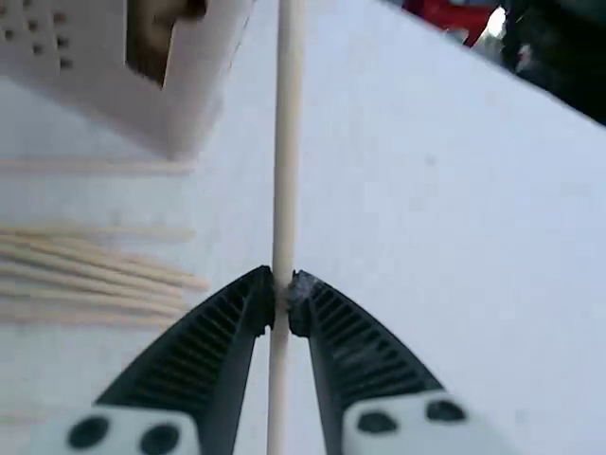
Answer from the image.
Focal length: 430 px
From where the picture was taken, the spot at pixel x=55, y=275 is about 250 mm away.
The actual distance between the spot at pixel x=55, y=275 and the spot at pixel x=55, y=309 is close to 20 mm.
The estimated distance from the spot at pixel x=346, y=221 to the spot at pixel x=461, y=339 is 128 mm.
